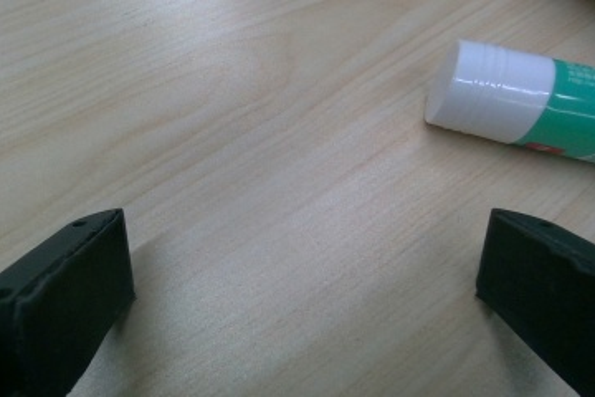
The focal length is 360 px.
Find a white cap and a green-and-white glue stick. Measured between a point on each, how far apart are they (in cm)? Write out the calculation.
White cap: pixel (495, 80), depth ≈ 10.1 cm
Green-and-white glue stick: pixel (534, 101), depth ≈ 10.0 cm
Difference across the image ≈ 1.2 cm
Depth difference = 10.1 - 10.0 = 0.1 cm
Straight-line distance = sqrt(difference across the image^2 + depth difference^2) = sqrt(1.2^2 + 0.1^2) = 1.2 cm
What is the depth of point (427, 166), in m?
0.116
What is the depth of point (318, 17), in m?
0.148
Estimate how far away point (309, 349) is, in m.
0.092
